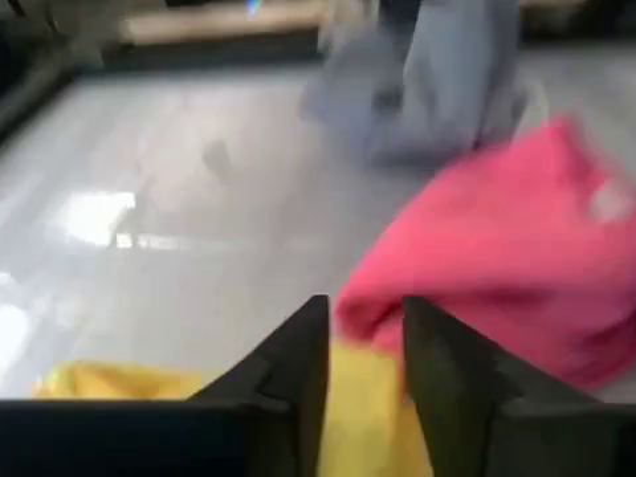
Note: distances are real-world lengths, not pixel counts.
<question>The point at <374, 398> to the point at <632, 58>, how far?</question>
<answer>33.4 cm.</answer>
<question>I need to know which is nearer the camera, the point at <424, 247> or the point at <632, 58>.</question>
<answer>The point at <424, 247>.</answer>
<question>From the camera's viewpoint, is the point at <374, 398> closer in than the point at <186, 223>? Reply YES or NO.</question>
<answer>YES.</answer>
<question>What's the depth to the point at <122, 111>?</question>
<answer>40.7 cm.</answer>
